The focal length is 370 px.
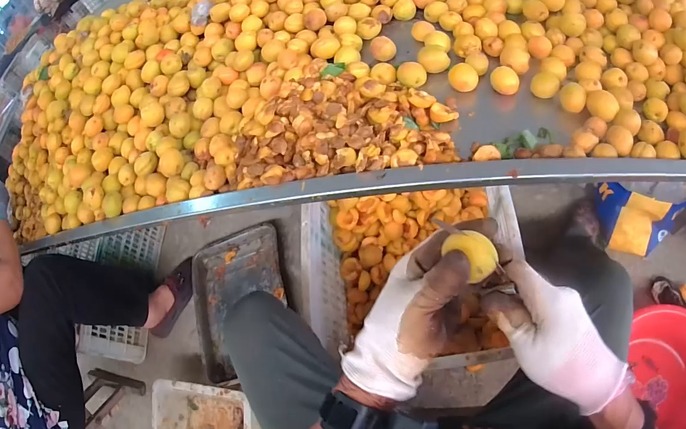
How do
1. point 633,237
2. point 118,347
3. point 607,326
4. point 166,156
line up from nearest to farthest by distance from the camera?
point 607,326
point 166,156
point 633,237
point 118,347

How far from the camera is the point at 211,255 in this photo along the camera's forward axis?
1067 mm

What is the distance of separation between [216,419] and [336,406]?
0.776 m

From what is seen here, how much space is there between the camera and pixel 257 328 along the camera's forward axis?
1.526 feet

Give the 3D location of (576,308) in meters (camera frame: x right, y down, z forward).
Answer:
(0.169, 0.067, 0.225)

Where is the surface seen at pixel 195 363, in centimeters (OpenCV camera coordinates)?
(-43.5, 39.4, 92.6)

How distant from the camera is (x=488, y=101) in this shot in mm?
530

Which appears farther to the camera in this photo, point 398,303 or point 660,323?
point 660,323

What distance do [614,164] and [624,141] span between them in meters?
0.049

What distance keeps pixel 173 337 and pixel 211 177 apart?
0.674 m

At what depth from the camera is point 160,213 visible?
544mm

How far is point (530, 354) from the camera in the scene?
0.219m

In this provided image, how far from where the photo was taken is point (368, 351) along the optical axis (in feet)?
0.875

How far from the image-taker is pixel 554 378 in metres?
0.209

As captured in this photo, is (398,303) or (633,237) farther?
(633,237)

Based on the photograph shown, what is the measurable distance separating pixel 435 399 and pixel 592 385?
1.993ft

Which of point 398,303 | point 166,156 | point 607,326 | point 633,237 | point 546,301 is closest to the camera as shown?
point 546,301

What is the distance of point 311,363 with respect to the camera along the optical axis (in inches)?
17.72

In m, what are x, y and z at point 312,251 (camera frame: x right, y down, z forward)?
(-0.055, 0.064, 0.655)

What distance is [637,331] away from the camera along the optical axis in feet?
2.099

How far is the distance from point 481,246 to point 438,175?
0.185 m

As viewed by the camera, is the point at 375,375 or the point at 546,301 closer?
the point at 546,301

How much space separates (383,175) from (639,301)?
0.756 metres
